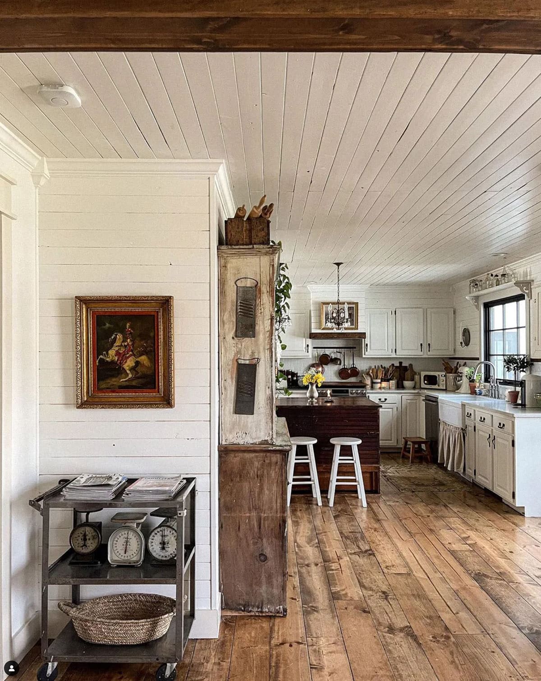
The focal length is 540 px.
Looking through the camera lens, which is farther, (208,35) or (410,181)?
(410,181)

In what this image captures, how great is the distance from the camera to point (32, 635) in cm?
281

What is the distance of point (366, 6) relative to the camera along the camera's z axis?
130 centimetres

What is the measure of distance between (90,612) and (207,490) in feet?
2.77

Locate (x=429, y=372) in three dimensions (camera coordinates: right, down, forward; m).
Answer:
(2.43, 0.49, 8.23)

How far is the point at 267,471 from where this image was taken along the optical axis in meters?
3.11

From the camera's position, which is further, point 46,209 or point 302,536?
point 302,536

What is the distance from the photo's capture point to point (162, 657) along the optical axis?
97.1 inches

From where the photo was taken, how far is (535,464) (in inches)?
192

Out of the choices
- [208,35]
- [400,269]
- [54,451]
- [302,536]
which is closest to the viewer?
[208,35]

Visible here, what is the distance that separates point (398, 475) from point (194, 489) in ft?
13.9

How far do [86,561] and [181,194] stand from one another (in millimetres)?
1983

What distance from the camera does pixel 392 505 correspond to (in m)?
5.30

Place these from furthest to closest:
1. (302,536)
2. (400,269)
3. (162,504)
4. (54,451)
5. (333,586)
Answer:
(400,269), (302,536), (333,586), (54,451), (162,504)

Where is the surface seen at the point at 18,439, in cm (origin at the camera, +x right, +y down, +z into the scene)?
(-128, 51, 274)

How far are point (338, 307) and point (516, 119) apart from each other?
566 cm

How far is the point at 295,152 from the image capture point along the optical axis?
274 centimetres

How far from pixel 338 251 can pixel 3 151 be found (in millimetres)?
3464

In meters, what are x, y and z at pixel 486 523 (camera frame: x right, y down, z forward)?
(1.90, 1.61, 4.73)

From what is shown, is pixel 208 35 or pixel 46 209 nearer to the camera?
pixel 208 35

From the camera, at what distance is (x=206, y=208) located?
2992 millimetres

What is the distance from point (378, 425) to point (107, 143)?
417cm

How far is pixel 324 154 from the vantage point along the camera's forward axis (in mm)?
2773
